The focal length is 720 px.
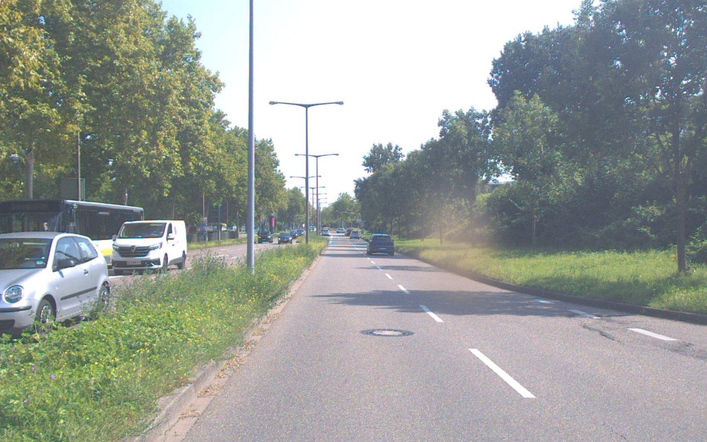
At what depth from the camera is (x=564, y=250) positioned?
1224 inches

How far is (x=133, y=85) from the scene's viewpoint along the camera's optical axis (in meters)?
31.2

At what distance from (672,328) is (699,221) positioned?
17319 millimetres

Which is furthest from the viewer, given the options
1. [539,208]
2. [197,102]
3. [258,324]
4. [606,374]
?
[197,102]

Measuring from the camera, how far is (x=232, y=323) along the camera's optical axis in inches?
393

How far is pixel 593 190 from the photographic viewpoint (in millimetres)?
35463

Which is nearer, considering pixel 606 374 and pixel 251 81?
pixel 606 374

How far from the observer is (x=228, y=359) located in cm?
769

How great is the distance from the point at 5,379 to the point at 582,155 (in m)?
17.4

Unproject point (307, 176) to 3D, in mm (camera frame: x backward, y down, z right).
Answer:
(-50947, -3037, -3243)

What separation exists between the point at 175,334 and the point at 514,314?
7.82m

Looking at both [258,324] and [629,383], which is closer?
[629,383]

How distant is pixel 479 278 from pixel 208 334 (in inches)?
676

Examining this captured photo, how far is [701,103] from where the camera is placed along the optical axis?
668 inches

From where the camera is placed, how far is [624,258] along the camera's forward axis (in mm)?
24396

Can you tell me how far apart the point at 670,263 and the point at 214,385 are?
708 inches

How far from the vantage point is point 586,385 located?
23.4 ft

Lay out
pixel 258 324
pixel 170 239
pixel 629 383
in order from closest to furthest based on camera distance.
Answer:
pixel 629 383 → pixel 258 324 → pixel 170 239

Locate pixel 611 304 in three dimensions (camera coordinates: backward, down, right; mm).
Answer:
(-15614, 1756, 5693)

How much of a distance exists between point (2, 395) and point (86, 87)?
91.8 ft

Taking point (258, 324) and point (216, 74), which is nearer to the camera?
point (258, 324)

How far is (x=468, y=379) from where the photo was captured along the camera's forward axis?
24.7ft

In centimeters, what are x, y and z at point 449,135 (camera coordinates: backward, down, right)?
(-4800, -548, 650)
